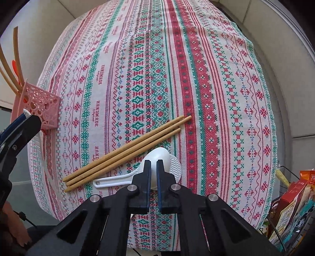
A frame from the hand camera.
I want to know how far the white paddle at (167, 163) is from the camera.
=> It's about 13.6cm away.
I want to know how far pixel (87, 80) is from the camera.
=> It's about 18.6cm away.
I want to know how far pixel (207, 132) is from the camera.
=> It's about 14.3cm away.
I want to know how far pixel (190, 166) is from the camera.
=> It's about 14.4cm away.
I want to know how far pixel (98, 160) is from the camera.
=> It's about 15.9cm away.
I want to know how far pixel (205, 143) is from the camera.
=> It's about 14.2cm away.
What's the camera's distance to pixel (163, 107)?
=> That's 15.3cm.
